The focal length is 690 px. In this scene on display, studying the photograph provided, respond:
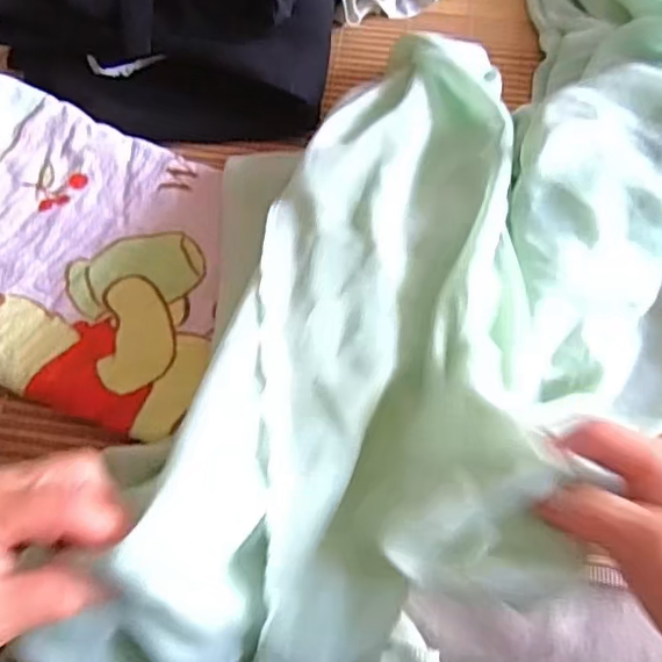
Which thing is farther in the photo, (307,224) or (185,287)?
(185,287)

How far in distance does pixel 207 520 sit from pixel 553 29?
1.630 feet

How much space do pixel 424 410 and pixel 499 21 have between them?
1.371 ft

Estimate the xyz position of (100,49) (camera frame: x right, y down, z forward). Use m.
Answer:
(-0.178, -0.217, 0.516)

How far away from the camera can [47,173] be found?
47.2 centimetres

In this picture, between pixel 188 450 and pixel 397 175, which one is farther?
pixel 397 175

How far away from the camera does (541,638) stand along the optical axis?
0.39m

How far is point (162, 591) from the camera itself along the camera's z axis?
0.28 m

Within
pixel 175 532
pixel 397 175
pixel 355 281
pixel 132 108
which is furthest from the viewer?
pixel 132 108

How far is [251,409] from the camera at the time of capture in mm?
315

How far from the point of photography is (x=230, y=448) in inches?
11.81

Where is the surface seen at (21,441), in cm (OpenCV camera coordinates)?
(-18.2, 6.5, 40.1)

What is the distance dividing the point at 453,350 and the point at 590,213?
13.4 cm

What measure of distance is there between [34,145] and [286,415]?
0.30m

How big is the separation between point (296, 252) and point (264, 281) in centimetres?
3.0

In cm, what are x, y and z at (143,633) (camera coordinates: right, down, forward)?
(-7.9, 12.6, 29.0)

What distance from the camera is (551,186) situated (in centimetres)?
40.3

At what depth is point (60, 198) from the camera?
46.6cm

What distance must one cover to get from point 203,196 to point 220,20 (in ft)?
0.48

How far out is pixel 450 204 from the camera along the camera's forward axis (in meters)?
0.41

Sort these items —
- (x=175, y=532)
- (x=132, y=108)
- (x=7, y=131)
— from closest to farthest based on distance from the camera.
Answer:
1. (x=175, y=532)
2. (x=7, y=131)
3. (x=132, y=108)

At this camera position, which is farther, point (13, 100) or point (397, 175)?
point (13, 100)

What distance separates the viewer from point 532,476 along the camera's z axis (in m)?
0.30
